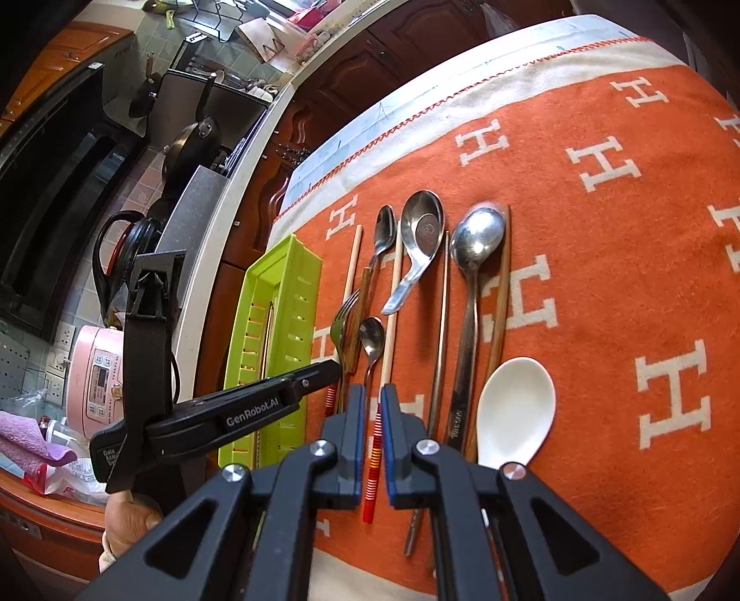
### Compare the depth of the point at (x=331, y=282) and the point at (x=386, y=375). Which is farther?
the point at (x=331, y=282)

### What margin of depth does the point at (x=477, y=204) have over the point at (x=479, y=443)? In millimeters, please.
~55 mm

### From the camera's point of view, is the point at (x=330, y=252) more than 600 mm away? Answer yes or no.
no

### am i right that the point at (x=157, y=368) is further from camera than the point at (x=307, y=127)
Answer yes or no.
no

